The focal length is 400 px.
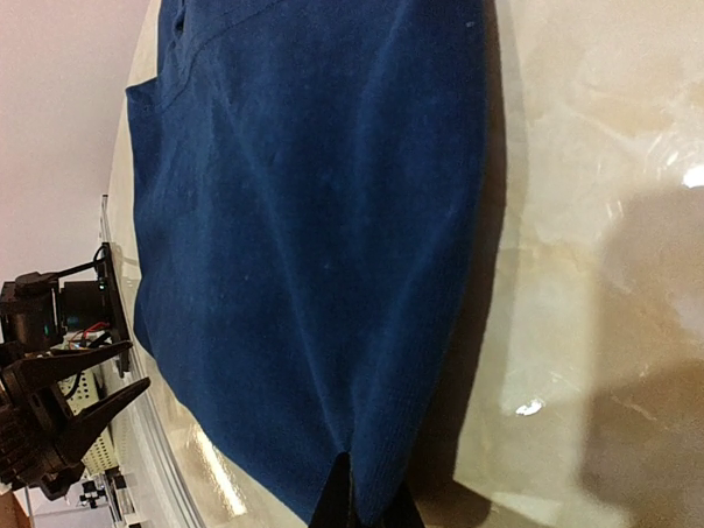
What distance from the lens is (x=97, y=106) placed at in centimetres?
46.7

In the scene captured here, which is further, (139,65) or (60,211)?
(60,211)

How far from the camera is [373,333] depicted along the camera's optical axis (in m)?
0.095

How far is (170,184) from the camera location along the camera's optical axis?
0.691 ft

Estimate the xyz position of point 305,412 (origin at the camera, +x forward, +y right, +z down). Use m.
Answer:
(0.119, -0.015, 0.047)

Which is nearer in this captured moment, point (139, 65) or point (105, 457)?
point (139, 65)

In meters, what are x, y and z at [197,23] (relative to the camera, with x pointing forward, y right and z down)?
(0.169, -0.080, -0.123)

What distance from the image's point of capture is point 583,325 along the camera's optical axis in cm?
6.2

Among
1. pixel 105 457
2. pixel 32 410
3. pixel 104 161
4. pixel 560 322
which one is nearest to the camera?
pixel 560 322

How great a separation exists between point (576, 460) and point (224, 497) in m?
0.199

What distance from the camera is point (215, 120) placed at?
6.12 inches

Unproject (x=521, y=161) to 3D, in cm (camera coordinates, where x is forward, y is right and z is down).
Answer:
(7.0, 3.2, -2.0)

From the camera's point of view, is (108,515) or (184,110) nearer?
(184,110)

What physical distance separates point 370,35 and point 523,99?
0.152 ft

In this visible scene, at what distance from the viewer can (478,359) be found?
0.078m

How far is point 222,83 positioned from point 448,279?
0.128m

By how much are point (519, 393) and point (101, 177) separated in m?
0.664

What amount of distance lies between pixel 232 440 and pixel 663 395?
0.147m

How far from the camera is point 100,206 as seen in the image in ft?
1.880

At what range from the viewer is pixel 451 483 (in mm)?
82

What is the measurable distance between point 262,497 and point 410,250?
0.455 feet

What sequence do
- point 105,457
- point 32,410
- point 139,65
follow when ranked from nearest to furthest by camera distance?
point 32,410, point 139,65, point 105,457

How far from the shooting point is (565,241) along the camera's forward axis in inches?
2.52
